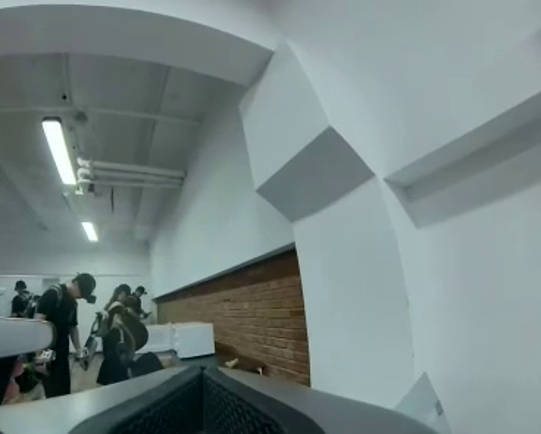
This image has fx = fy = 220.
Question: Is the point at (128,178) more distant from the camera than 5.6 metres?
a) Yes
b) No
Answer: b

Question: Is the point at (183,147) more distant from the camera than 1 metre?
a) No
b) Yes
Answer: b

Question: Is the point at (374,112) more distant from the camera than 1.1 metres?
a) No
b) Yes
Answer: a

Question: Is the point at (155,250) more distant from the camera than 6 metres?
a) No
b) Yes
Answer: a

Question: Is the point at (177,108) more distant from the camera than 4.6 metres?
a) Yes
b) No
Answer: b

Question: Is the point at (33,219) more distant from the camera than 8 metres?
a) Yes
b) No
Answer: b

